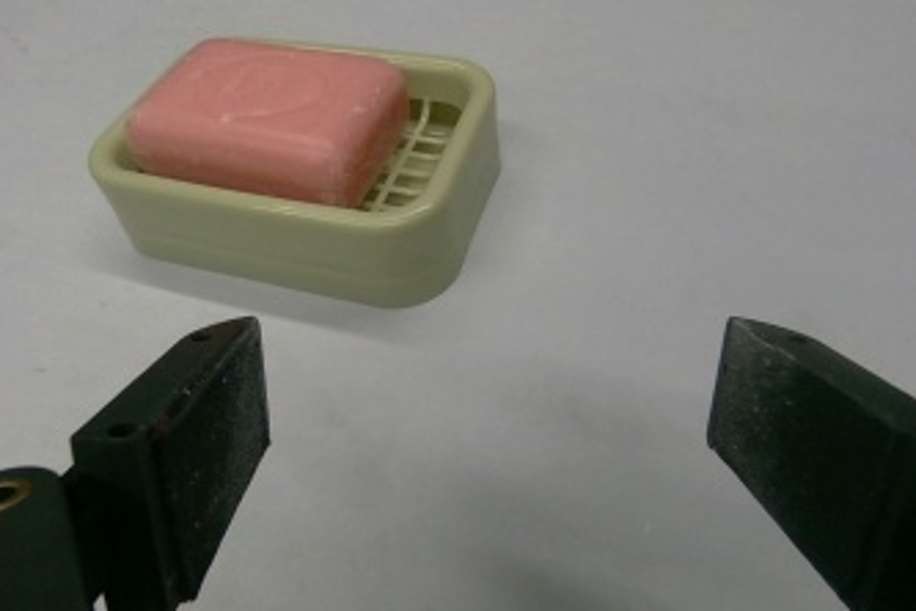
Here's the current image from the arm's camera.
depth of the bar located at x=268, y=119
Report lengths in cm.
17.4 cm
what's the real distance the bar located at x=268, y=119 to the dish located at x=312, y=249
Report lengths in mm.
40 mm
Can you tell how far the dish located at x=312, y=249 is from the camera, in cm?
17.4 cm
